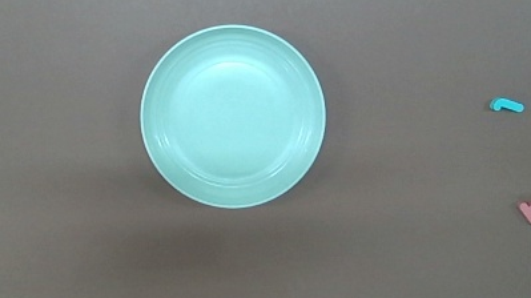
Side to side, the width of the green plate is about 19.6 cm.
